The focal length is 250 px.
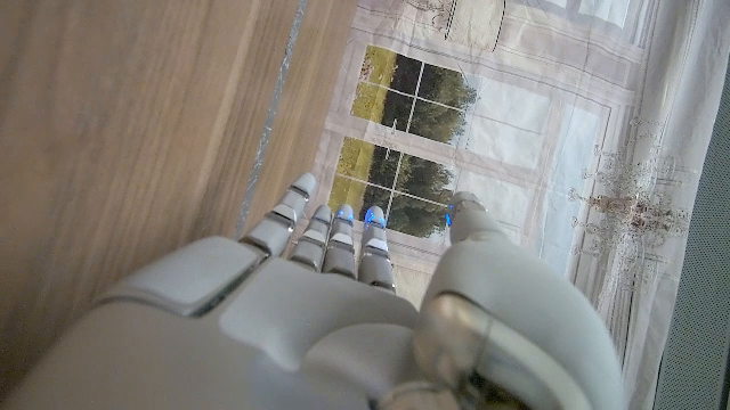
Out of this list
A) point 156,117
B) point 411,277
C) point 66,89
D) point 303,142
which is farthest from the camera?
point 411,277

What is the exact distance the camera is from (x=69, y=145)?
3.71 inches

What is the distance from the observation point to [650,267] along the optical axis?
0.52 metres

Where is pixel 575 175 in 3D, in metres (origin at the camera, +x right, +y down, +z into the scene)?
(0.446, -0.068, 0.523)

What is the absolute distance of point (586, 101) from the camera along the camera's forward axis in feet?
1.73

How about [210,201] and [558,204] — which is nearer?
[210,201]

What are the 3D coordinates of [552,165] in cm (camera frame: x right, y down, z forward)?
(39.6, -8.7, 52.0)

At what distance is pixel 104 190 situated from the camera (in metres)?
0.11

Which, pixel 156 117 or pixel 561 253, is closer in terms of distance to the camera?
pixel 156 117

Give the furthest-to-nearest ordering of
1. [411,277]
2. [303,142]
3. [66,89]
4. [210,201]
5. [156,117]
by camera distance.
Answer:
[411,277], [303,142], [210,201], [156,117], [66,89]

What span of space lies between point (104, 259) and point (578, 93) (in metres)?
0.75

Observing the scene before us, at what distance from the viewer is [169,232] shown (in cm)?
16.3

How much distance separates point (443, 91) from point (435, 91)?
0.02m

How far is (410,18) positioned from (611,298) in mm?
674

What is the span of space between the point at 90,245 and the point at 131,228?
21 mm

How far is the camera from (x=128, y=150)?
4.67 inches

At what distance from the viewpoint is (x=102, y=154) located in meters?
0.11

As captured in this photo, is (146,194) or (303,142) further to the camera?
(303,142)

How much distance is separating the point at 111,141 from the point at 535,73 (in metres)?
0.67

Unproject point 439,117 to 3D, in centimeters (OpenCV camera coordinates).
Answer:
(16.1, -17.6, 51.3)

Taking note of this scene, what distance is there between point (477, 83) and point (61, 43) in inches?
22.91

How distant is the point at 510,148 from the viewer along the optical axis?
51.7 centimetres

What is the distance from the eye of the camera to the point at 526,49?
0.52 m
